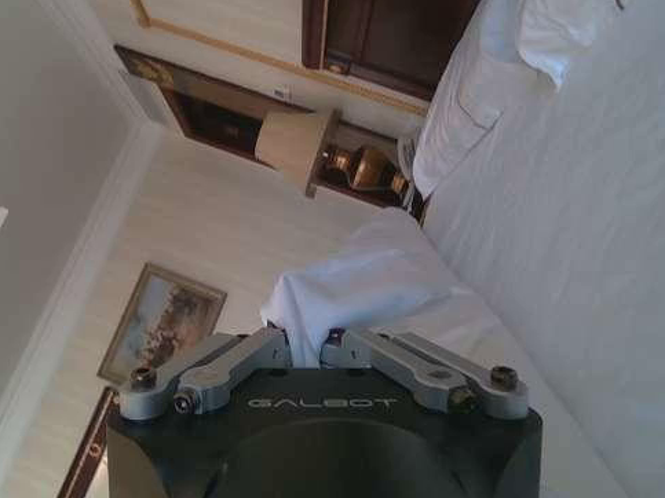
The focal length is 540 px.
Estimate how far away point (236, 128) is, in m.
3.645
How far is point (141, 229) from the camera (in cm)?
374.5
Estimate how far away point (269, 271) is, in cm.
365.0
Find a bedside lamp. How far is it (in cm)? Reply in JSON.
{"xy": [293, 145], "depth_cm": 238.8}
